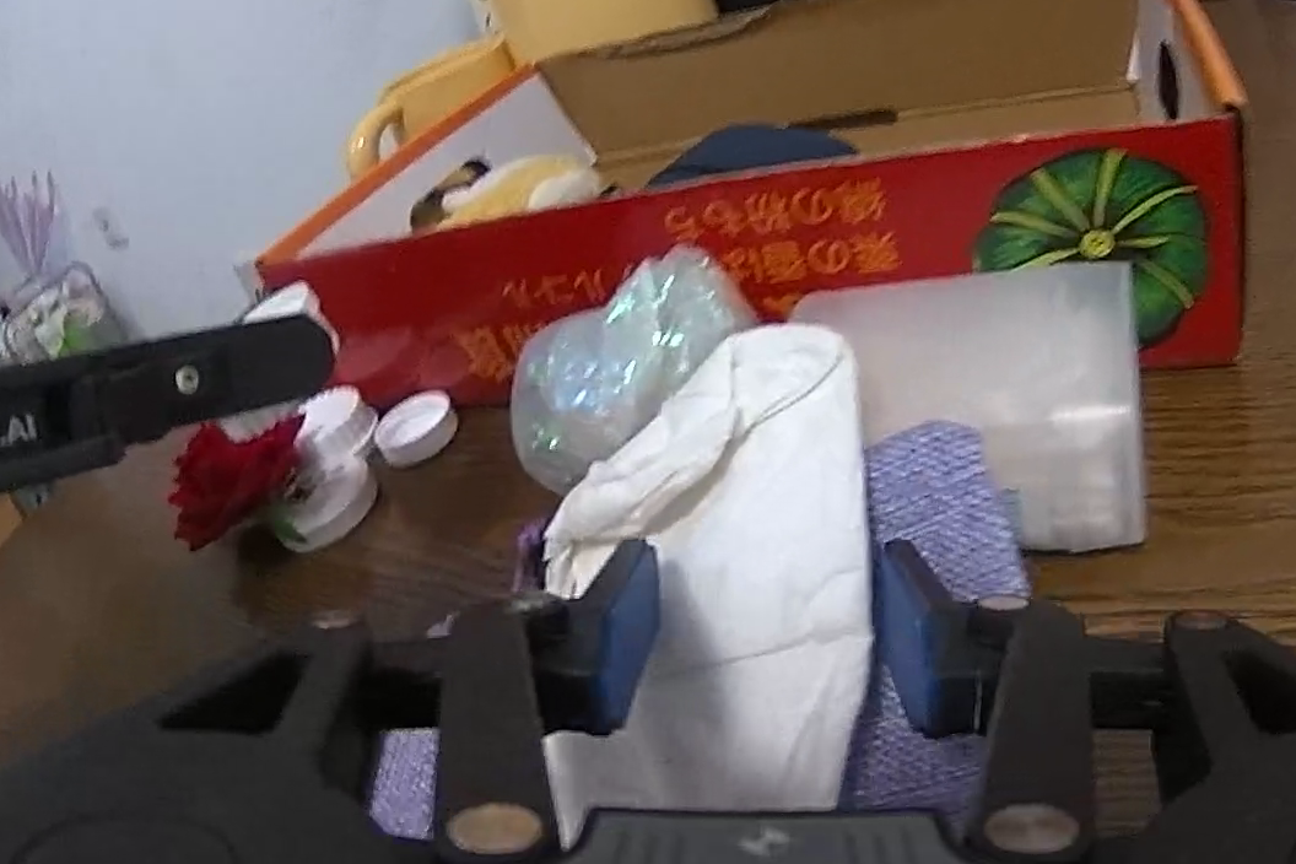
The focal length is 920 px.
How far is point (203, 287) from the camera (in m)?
1.329
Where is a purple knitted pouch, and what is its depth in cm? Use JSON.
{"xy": [945, 505], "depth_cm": 14.7}
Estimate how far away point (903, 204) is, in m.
0.217
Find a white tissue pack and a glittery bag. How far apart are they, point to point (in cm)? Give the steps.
White tissue pack: pixel (744, 543), depth ≈ 14.1 cm
Glittery bag: pixel (617, 366), depth ≈ 20.5 cm
Offset across the image ≈ 4.0 cm
Depth offset = 20.5 − 14.1 = 6.4 cm
Distance = √(offset across the image² + depth offset²) = √(4.0² + 6.4²) = 7.5 cm
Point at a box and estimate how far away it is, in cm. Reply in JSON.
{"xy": [889, 247], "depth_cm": 22.5}
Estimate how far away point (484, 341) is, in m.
0.287
